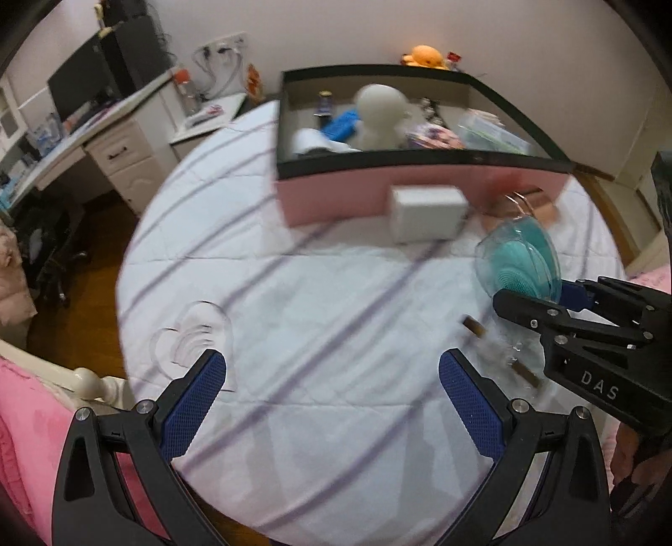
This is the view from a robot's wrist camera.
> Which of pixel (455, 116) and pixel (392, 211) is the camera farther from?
pixel (455, 116)
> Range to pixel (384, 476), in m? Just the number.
0.105
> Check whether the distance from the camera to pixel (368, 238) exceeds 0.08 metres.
yes
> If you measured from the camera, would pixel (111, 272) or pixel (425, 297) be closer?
pixel (425, 297)
